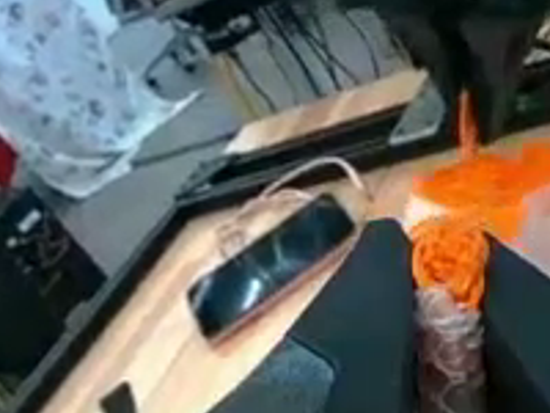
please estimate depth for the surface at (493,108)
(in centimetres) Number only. 40.5
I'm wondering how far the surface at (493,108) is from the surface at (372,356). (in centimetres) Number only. 35.1
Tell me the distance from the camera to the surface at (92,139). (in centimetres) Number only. 414.8
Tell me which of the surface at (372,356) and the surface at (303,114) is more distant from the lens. surface at (303,114)
